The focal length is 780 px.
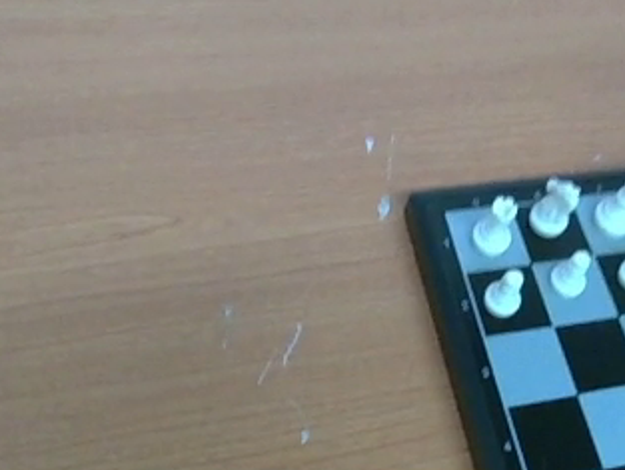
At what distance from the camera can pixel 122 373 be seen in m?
0.327

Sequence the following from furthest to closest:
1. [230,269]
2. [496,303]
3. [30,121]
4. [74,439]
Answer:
[30,121] → [230,269] → [496,303] → [74,439]

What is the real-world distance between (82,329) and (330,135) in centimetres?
15.4

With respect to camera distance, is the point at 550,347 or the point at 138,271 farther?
the point at 138,271

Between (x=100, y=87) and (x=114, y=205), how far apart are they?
74mm

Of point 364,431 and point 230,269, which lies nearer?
point 364,431

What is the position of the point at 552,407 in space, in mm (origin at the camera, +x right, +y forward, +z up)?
(98, 313, -70)

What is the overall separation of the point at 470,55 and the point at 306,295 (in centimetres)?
18.0

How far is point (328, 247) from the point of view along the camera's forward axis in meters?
0.366

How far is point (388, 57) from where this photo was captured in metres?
0.433

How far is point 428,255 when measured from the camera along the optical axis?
13.80 inches

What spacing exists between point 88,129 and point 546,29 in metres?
0.264

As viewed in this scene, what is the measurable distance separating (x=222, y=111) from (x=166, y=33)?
0.063 metres

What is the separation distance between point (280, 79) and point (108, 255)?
0.134m

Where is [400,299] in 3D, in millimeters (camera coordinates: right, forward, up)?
(40, 353, -29)

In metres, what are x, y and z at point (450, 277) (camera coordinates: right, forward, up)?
(0.061, 0.343, -0.019)

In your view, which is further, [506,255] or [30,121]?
[30,121]

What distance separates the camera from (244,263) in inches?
14.10

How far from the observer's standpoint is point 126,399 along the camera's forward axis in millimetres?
321

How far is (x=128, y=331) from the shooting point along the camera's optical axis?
337 mm

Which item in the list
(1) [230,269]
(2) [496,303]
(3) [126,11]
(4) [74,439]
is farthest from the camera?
(3) [126,11]

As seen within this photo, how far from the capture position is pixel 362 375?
0.332 metres

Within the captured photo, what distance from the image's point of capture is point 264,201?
0.377m
